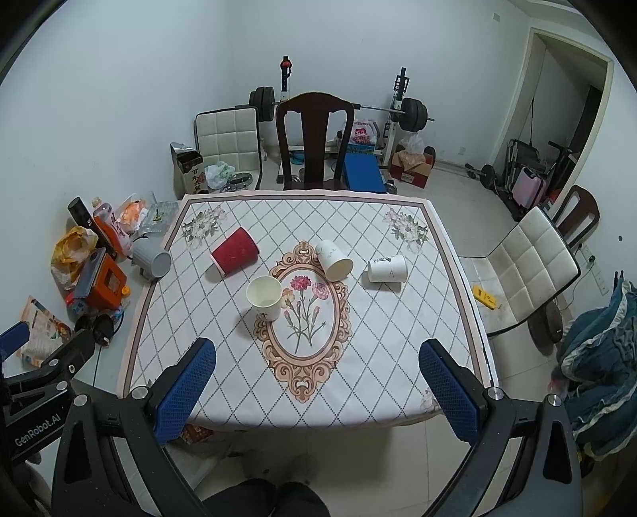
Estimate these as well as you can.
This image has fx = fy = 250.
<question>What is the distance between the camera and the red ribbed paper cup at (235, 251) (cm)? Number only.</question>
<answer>57.5</answer>
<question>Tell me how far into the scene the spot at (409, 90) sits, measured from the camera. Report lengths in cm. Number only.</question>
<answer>179.8</answer>
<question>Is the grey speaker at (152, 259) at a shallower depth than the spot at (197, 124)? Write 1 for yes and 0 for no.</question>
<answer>1</answer>
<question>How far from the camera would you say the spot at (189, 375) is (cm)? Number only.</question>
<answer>8.8</answer>
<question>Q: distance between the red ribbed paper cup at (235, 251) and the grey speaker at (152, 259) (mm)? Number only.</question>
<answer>232</answer>
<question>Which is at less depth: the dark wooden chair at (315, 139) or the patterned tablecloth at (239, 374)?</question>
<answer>patterned tablecloth</answer>
